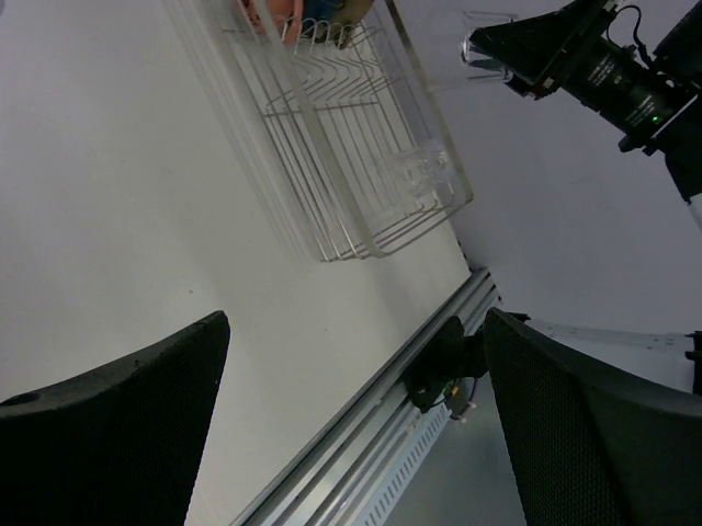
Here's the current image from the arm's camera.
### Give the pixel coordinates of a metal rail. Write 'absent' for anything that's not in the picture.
x=362, y=438

